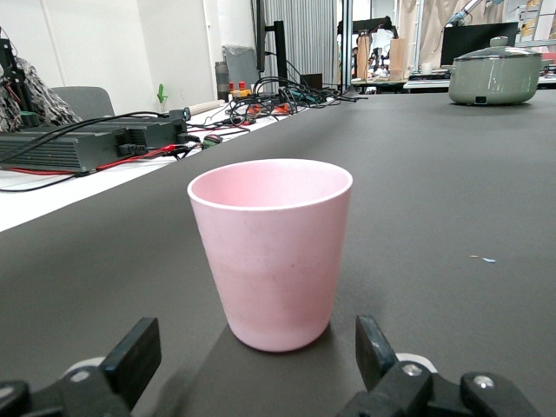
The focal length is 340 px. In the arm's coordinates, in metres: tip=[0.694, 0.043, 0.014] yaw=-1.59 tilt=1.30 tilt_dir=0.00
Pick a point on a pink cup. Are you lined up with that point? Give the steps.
Pink cup: at (271, 216)
Going straight down, the gripper lands at: (259, 339)
Gap right in the picture ≈ 0.012 m
Gap up in the picture ≈ -0.015 m (measured in the arm's xy plane; from this camera angle, the point appears above the landing spot)
Picture right, in the arm's axes = (cos(yaw), sin(yaw)) = (cos(-1.59), sin(-1.59)) = (-0.019, -1.000)
Picture up, in the arm's axes = (-sin(yaw), cos(yaw)) = (1.000, -0.019)
Move = gap right × picture right + gap up × picture up = 0.012 × (-0.019, -1.000) + (-0.015) × (1.000, -0.019) = (-0.015, -0.012) m
Target = tip + move = (0.694, 0.043) + (-0.015, -0.012) = (0.679, 0.031) m
Distance to move = √((-0.015)² + (-0.012)²) = 0.019 m
Lined up (within 0.02 m)? 0.019 < 0.02, so yes
